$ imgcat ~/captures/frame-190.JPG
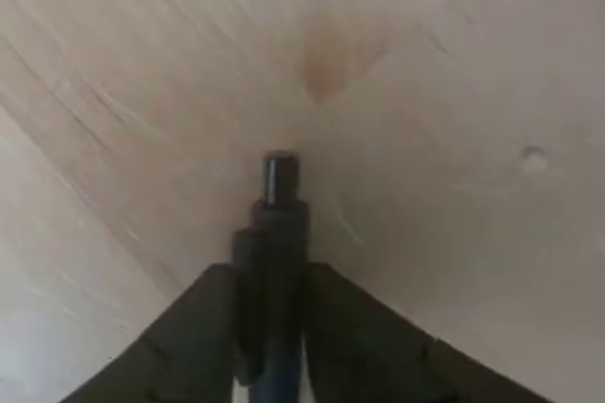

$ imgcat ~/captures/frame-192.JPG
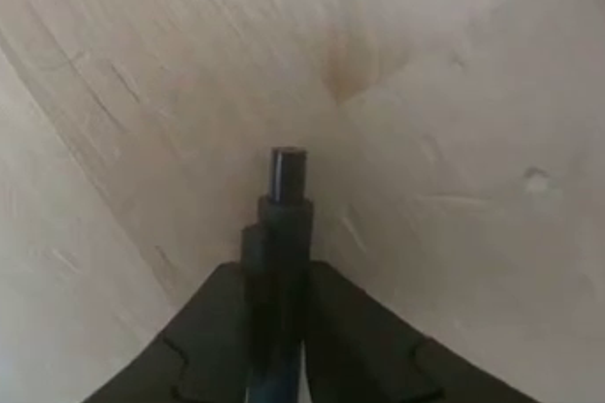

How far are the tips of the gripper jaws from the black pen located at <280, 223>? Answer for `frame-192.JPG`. 0.02m
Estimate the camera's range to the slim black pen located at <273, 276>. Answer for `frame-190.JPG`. 0.10m
